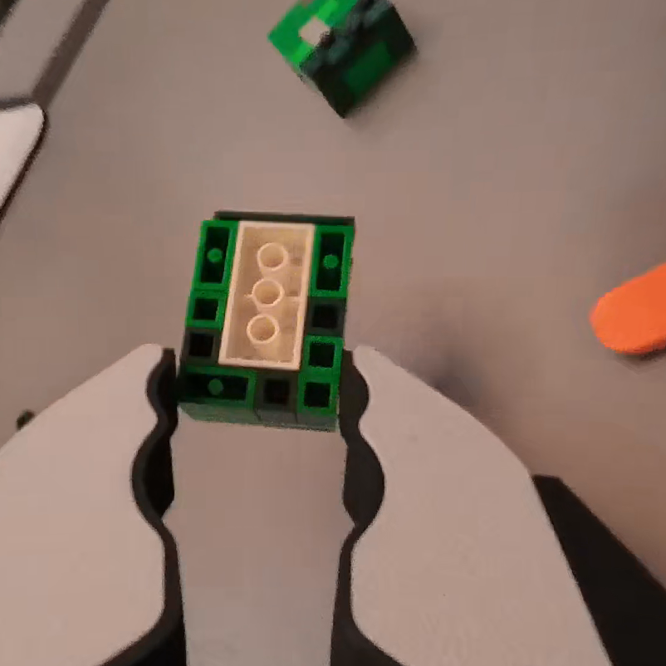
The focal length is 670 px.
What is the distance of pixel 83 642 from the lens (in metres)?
0.064

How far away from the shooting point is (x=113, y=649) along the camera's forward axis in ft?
0.208

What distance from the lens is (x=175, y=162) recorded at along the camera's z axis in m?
0.290

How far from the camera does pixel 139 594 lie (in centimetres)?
7.0

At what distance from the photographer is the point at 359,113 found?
23.5 cm

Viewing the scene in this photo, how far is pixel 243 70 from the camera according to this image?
0.956ft

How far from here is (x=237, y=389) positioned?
136mm
